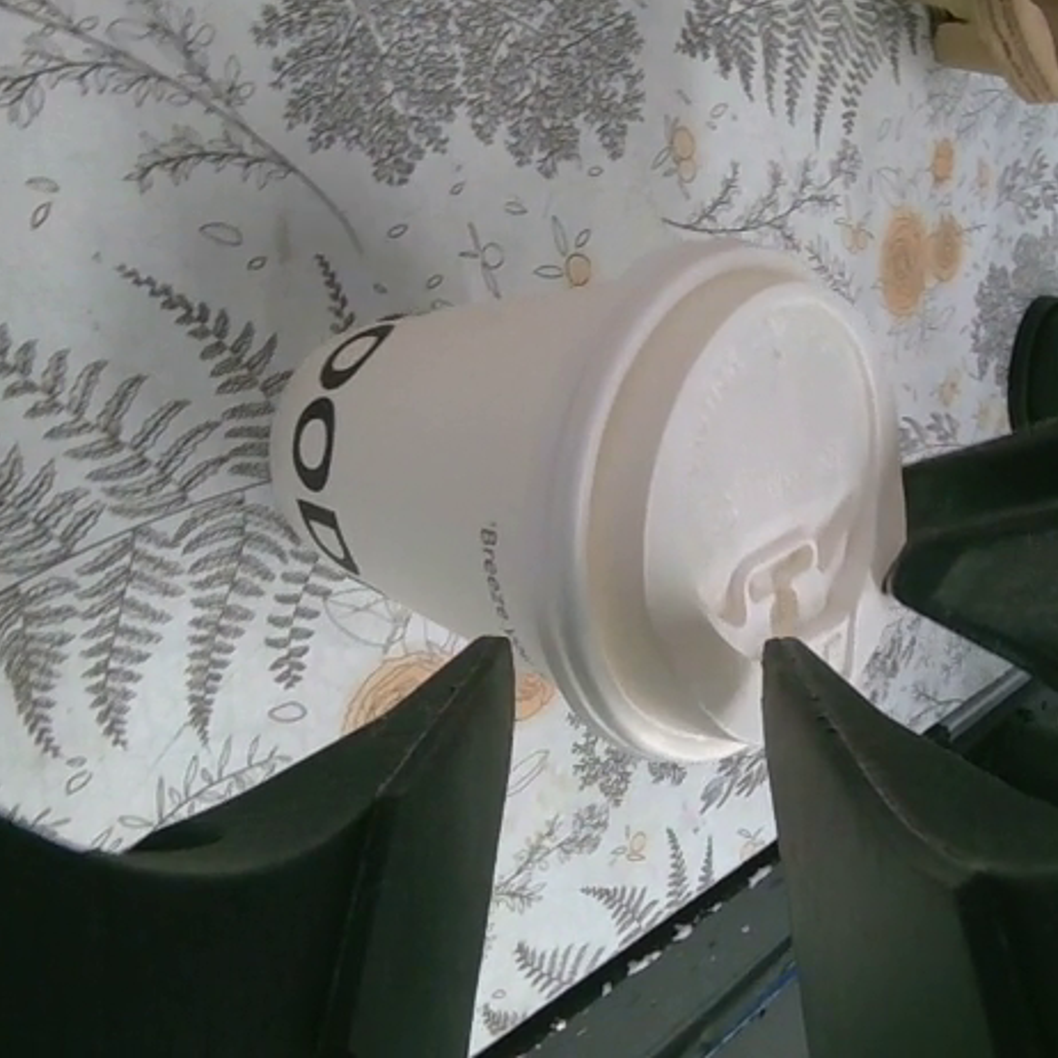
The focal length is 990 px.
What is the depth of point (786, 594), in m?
0.166
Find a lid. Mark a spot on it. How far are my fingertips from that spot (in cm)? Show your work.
Where the fingertips would meet: at (640, 643), depth ≈ 14.9 cm
Lid: at (747, 509), depth ≈ 15.5 cm
Forward = object depth - fingertip depth = 15.5 - 14.9 = 0.6 cm
Right of the fingertips ≈ 1.7 cm
Down from the fingertips ≈ -2.0 cm
Total distance = sqrt(forward^2 + right^2 + down^2) = sqrt(0.6^2 + 1.7^2 + (-2.0)^2) = 2.7 cm
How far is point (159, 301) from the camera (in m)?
0.198
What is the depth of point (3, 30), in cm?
17.2
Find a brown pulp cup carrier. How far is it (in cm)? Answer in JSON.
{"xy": [1024, 49], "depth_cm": 36.5}
